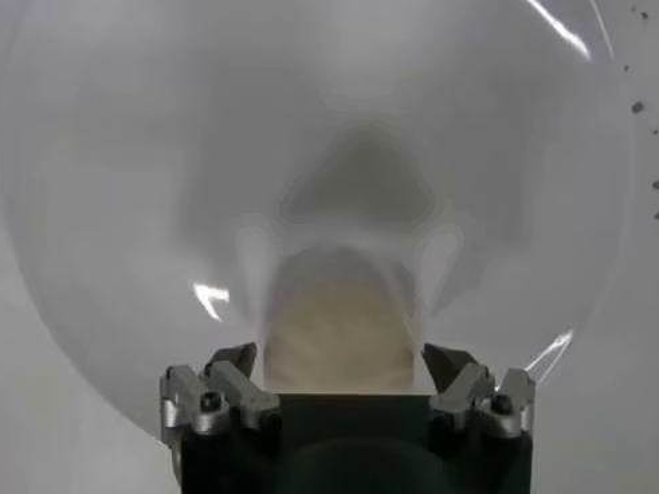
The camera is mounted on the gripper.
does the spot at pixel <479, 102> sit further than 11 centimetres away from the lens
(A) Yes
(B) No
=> A
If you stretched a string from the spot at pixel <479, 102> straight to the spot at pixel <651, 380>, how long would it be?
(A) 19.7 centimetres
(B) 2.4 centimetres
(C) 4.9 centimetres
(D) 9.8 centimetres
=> A
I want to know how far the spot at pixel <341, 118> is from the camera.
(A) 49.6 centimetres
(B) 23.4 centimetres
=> B
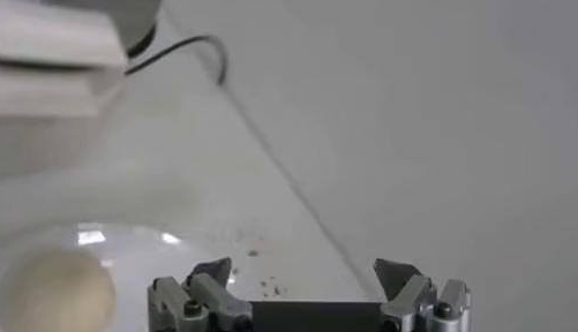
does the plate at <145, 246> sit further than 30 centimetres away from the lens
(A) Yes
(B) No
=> A
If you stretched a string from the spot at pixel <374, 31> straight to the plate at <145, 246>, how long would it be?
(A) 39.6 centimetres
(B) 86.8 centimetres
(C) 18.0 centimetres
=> A
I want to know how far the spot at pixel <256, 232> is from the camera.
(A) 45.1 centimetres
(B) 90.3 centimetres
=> A
